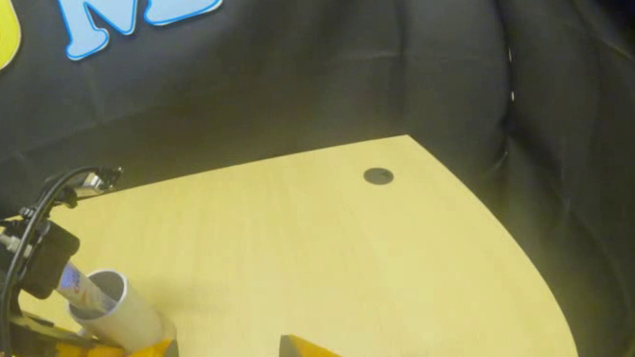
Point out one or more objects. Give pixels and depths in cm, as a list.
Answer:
- wooden desktop (374, 279): 36.2 cm
- cup (127, 317): 22.1 cm

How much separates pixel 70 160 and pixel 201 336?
59.0 cm

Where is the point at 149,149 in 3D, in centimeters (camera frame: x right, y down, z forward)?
(-35.6, -8.1, 58.1)

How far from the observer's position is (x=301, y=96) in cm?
58.3

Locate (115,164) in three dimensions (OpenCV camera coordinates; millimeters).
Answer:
(-451, -49, 583)

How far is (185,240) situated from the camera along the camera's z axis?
44.4 cm

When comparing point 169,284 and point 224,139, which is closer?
point 169,284

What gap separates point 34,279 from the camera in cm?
13.9

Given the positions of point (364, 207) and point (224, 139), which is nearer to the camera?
point (364, 207)

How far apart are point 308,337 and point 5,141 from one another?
0.870m

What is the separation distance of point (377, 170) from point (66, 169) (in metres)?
0.717

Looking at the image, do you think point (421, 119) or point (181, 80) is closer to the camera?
point (181, 80)

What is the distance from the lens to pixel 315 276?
14.79 inches

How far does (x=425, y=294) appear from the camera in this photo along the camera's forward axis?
33.5 cm

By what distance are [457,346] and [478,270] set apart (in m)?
0.125

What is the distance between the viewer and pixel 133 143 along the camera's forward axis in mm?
567

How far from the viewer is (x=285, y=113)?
1.963 feet

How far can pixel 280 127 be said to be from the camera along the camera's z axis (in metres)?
0.612
